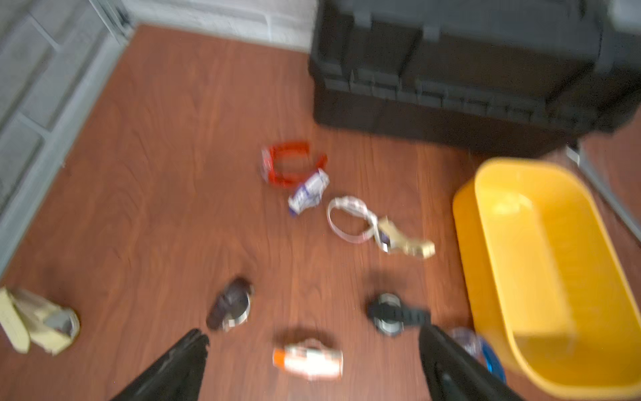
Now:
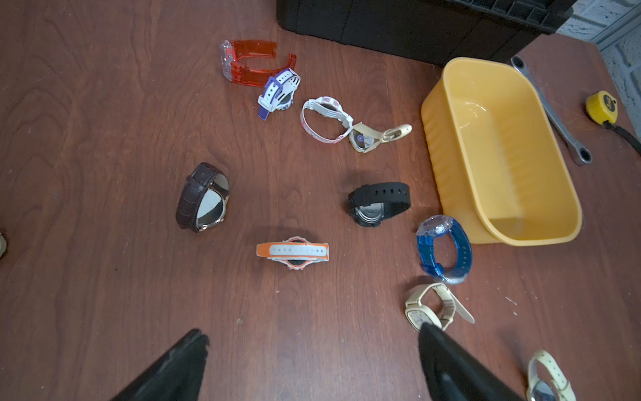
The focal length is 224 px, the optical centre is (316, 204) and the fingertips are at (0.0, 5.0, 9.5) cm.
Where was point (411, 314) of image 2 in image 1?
out of view
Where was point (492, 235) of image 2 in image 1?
[527, 370]
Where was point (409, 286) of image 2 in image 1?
out of view
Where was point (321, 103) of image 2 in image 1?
[347, 203]
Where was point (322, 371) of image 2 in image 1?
out of view
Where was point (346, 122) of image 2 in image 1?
[370, 221]
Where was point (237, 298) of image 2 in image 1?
[252, 399]
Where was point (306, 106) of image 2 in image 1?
[333, 205]
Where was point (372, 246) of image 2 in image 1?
[391, 356]
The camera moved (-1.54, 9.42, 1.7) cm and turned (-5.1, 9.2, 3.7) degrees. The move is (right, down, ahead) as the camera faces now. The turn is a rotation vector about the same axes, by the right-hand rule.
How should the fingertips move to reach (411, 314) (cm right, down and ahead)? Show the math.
In image 1: out of view, so can't triangulate
Depth ≈ 25.7 cm
Right of the camera ≈ 10.9 cm
Down from the camera ≈ 11.9 cm
Offset = (right, down, depth) - fingertips = (10.9, 11.9, 25.7) - (0.0, 5.0, 9.5) = (10.9, 6.9, 16.2) cm
Would closing now pinch that exact spot? no
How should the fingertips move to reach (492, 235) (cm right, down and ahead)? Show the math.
In image 1: (527, 370)
Lens distortion: small, but non-square pixels can throw off triangulation
Depth ≈ 26.1 cm
Right of the camera ≈ 20.5 cm
Down from the camera ≈ 3.4 cm
Offset = (right, down, depth) - fingertips = (20.5, 3.4, 26.1) - (0.0, 5.0, 9.5) = (20.5, -1.6, 16.6) cm
Would closing now pinch that exact spot? no
